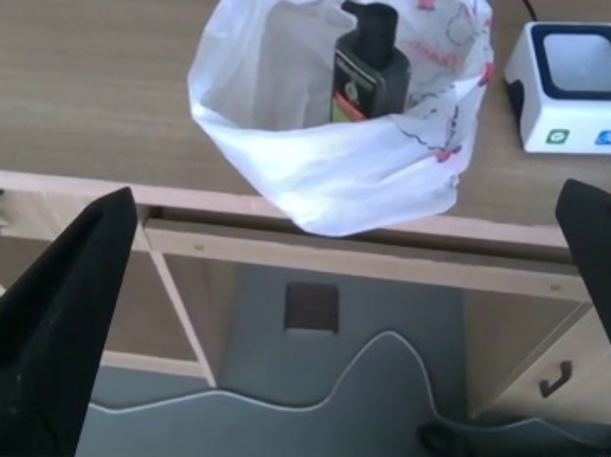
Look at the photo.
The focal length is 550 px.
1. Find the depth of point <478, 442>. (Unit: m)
approx. 1.064 m
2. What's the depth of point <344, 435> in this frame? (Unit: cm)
approx. 106.0 cm
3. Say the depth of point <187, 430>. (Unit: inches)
approx. 41.9 in
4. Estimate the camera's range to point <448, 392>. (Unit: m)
approx. 1.105 m
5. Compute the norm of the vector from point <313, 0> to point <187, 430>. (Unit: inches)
approx. 32.3 in
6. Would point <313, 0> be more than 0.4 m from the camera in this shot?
yes
